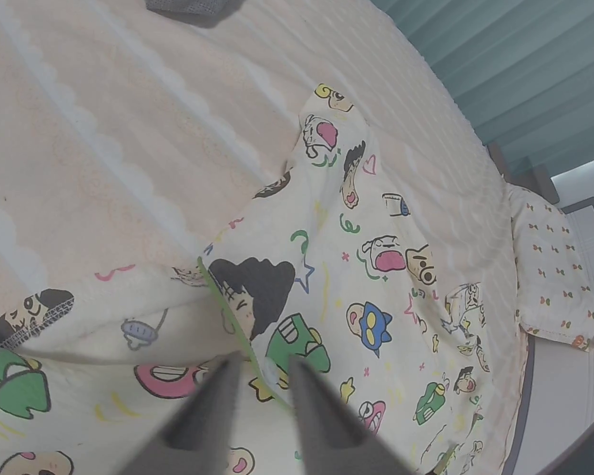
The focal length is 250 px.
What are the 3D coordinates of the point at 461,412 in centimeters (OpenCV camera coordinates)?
(23.1, 23.6, 26.6)

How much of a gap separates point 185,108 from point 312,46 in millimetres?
244

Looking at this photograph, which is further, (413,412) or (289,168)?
(413,412)

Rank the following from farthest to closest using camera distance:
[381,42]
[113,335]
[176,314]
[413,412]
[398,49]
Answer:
[398,49]
[381,42]
[413,412]
[176,314]
[113,335]

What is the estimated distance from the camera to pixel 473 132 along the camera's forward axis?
0.88 meters

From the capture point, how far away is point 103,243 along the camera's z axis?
0.10m

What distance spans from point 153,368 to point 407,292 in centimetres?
23.4

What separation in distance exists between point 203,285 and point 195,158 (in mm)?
85

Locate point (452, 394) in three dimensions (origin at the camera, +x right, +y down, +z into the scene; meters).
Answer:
(0.209, 0.204, 0.268)

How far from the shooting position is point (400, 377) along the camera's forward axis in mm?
215

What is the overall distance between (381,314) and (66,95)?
0.984 feet

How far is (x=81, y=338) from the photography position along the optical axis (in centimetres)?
7.7

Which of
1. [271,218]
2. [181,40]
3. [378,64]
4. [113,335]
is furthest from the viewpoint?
[378,64]

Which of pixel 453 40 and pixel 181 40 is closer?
pixel 181 40

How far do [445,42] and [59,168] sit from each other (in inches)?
59.17

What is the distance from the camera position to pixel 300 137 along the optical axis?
199 mm

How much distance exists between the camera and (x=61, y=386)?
0.06 metres

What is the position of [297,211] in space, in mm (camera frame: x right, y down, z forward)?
(0, -16, 152)

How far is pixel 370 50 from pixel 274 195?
0.49 m

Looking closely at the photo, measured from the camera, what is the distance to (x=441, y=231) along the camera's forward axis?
339 mm

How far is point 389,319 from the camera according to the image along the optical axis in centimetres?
22.0

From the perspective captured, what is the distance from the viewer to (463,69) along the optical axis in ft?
3.21

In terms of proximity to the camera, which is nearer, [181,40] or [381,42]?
[181,40]
